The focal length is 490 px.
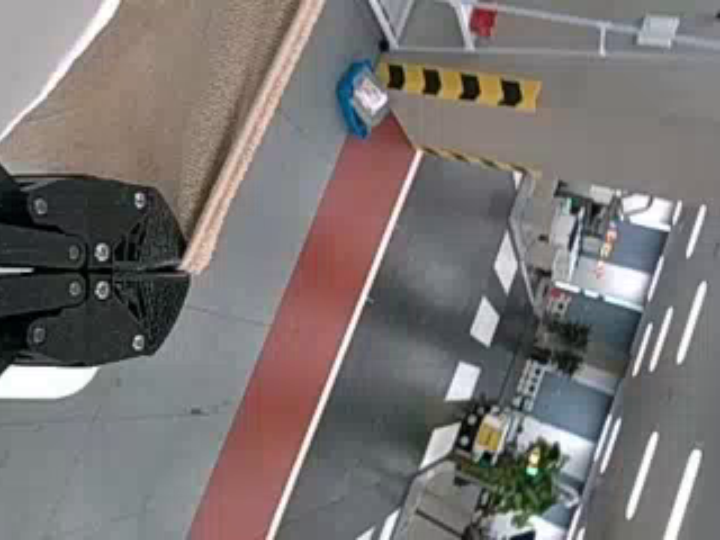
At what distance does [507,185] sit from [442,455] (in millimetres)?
4247

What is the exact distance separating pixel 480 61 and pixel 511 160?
0.713 metres

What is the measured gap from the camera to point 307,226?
2.305 metres

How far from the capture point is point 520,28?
2158mm

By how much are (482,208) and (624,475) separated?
6.296 metres

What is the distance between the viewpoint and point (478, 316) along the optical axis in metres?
6.612

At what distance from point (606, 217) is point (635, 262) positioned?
11.693ft

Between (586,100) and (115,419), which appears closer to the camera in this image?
(115,419)

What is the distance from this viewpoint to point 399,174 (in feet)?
9.997

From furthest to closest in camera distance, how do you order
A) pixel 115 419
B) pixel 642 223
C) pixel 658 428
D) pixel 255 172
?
pixel 642 223 > pixel 658 428 > pixel 255 172 > pixel 115 419

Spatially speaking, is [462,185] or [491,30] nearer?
[491,30]

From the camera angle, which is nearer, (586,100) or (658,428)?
(586,100)

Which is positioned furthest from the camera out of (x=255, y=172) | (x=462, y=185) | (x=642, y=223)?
(x=642, y=223)

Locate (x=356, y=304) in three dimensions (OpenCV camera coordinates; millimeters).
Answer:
(-24, 218, 3065)

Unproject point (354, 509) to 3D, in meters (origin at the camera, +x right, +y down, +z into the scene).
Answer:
(-0.053, 2.140, 4.351)

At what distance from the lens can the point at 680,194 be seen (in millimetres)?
2383

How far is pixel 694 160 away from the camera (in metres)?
2.068

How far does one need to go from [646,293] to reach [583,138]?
1272.0 cm

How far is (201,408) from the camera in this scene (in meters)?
2.016

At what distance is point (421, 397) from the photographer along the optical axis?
529.6 centimetres

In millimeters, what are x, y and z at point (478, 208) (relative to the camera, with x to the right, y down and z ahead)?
(1188, -625, 4949)

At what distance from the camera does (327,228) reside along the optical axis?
2.485 metres

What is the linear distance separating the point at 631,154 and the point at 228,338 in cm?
194.9
